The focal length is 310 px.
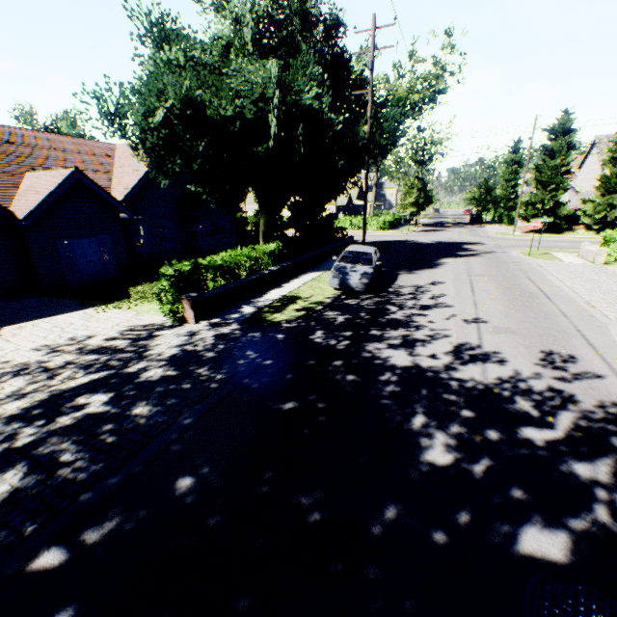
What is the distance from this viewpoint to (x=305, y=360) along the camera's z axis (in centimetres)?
770

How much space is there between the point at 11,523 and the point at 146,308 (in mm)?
8717

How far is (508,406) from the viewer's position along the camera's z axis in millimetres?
5910

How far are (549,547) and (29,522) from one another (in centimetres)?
619

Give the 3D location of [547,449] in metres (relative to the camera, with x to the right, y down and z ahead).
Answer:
(3.77, 2.23, 4.88)

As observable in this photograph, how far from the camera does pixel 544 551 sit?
346 cm

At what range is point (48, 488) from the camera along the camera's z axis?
425 cm

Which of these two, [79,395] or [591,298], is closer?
[79,395]

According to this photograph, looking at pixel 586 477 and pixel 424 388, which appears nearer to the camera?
pixel 586 477

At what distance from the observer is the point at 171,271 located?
1006 cm

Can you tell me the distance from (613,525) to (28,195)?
20.2 metres

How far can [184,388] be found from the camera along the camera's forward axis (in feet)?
21.5

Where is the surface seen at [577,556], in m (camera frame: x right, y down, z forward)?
(2.98, 2.74, 3.41)

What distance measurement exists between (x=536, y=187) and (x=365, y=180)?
28.6m

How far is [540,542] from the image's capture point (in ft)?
11.7

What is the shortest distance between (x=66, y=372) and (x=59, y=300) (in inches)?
297

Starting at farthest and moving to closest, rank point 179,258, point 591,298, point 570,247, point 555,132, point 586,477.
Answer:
1. point 555,132
2. point 570,247
3. point 179,258
4. point 591,298
5. point 586,477

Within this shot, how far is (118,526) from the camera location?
377 cm

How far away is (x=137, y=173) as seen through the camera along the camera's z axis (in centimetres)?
1859

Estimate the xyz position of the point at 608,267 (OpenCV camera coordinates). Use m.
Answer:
(17.37, -2.37, 17.84)

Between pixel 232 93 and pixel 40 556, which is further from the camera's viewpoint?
pixel 232 93

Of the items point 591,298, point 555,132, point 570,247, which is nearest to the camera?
point 591,298

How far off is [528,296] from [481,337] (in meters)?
5.63
